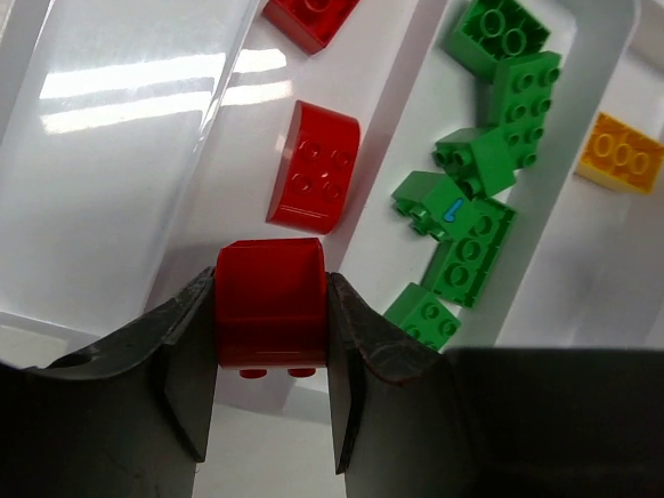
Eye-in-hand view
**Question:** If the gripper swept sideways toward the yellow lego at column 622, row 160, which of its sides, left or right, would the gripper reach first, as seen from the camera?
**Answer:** left

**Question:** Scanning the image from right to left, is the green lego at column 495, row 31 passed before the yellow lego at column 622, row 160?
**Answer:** no

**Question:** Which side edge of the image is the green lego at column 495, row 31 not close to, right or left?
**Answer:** left

